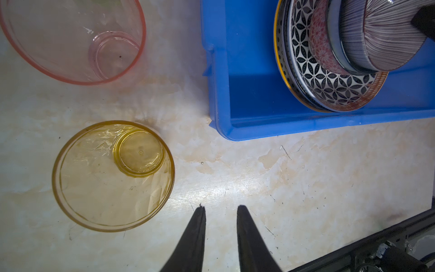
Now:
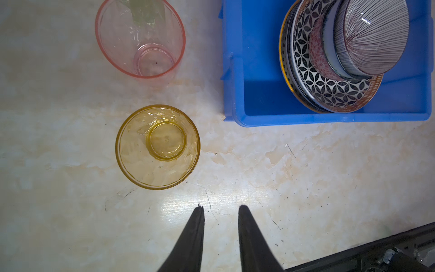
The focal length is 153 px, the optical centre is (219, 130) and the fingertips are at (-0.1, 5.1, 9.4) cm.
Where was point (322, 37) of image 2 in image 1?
[326, 20]
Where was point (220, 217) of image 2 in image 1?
[209, 231]
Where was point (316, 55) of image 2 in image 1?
[318, 43]
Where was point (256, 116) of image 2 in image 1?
[245, 128]
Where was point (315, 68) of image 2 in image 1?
[316, 58]
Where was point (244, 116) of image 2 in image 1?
[230, 129]
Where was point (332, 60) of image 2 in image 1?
[336, 50]
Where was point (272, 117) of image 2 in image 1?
[266, 127]
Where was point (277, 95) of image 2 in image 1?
[271, 91]
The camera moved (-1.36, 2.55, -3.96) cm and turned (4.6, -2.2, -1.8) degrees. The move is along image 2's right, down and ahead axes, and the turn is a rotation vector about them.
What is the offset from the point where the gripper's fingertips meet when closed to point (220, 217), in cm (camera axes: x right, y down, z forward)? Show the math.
Match in image 1: (209, 231)
Lens distortion: small
Corrected for the turn = (209, 231) rotated by (-4.6, 2.2, 1.8) degrees = (211, 249)
Parallax in y = 249 - 217 = 32 px
Pixels from centre = 249 - 130 = 119 px
Depth = (focal length · move down - pixels from centre · move ahead) / parallax = (153 · 2.55 - 119 · (-3.96)) / 32 = (390.15 - (-471.24)) / 32 = 861.39 / 32 = 26.9 cm
Right of the camera ≈ 0.1 cm
Down from the camera ≈ 14.3 cm
Offset = (right, down, depth) - fingertips = (0.1, 14.3, 26.9) - (-0.1, 5.1, 9.4) = (0.2, 9.2, 17.5) cm
Between the fingers? no
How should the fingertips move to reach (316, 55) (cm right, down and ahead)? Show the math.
Match in image 1: (318, 43)
Lens distortion: small
Corrected for the turn = (318, 43) rotated by (-4.6, 2.2, 1.8) degrees = (325, 60)
Parallax in x = 325 - 316 = 9 px, too small to triangulate
Depth ≈ 23.2 cm
Right of the camera ≈ 14.7 cm
Down from the camera ≈ -10.7 cm
Offset = (right, down, depth) - fingertips = (14.7, -10.7, 23.2) - (-0.1, 5.1, 9.4) = (14.8, -15.8, 13.8) cm
Between the fingers? no
